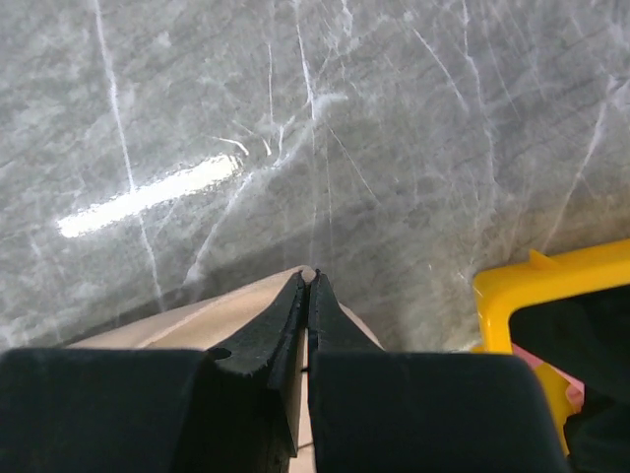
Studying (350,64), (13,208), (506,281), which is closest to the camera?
(506,281)

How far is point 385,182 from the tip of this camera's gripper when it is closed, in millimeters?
114

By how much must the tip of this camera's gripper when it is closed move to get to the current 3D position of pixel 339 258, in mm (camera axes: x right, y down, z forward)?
(16, -3, 104)

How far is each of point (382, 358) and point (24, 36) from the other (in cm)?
28.7

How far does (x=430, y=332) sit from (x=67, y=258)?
0.821ft

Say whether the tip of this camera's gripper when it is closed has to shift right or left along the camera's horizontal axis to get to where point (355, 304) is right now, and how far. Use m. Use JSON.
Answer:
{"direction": "right", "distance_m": 0.028}

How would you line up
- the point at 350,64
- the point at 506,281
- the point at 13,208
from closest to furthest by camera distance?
the point at 506,281, the point at 350,64, the point at 13,208

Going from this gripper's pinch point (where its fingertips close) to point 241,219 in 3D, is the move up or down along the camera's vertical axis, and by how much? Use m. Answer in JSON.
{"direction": "up", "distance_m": 0.028}

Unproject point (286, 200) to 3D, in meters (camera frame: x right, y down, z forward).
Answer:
(-0.022, -0.021, 0.244)

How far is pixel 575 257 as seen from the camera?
0.222m

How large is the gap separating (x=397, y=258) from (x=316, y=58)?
132 millimetres

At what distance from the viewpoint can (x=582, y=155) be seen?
23.5 cm

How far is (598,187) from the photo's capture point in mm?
240

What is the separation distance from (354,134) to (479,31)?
3.58 inches

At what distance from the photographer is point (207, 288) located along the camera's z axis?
260 millimetres

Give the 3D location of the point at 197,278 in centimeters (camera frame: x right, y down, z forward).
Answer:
(-8.4, 2.9, 25.8)

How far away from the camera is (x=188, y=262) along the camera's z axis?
10.05 inches

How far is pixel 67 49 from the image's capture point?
8.78 inches

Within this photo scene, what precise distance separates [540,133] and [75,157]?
0.287m

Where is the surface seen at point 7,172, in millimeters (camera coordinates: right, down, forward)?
(-199, -39, 242)

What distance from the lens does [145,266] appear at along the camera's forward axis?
0.256 metres

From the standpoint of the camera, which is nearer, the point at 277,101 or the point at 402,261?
the point at 277,101

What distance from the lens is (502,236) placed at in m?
0.248

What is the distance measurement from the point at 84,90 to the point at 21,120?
4.5 centimetres

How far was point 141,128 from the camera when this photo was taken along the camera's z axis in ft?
0.767

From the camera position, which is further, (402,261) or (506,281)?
(402,261)
